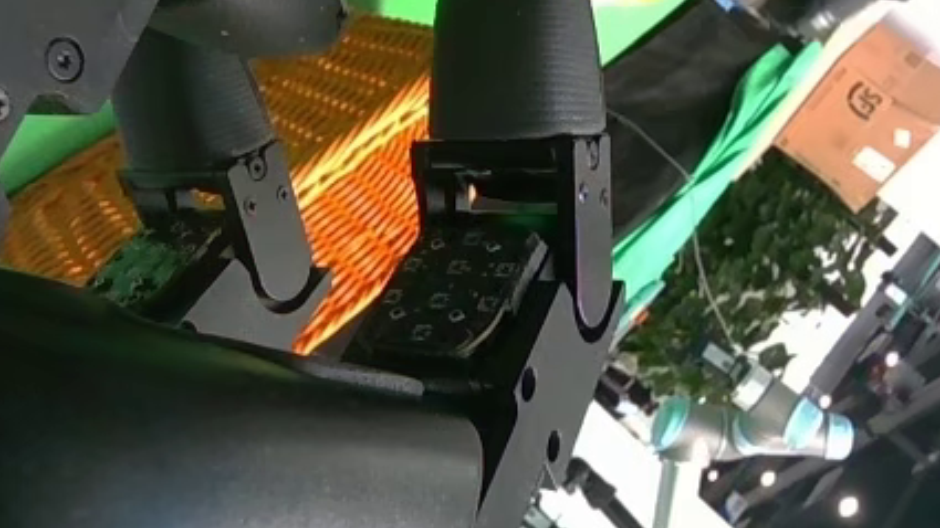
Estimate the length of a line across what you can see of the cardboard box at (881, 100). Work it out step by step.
Physical size ≈ 41.3 cm
Edges: (815, 173), (926, 53)
Size in pixels = √((926 - 815)² + (173 - 53)²) = 163 px
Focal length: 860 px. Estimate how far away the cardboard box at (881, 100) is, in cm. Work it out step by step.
Distance from the camera = focal length · physical size / size in pixels = 860 · 41.3 / 163 = 217.9 cm
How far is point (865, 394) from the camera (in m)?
4.895
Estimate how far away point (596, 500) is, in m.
1.010
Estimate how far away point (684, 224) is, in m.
1.442
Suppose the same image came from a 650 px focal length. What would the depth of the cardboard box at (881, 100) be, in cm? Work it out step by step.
Distance from the camera = focal length · physical size / size in pixels = 650 · 41.3 / 163 = 164.7 cm
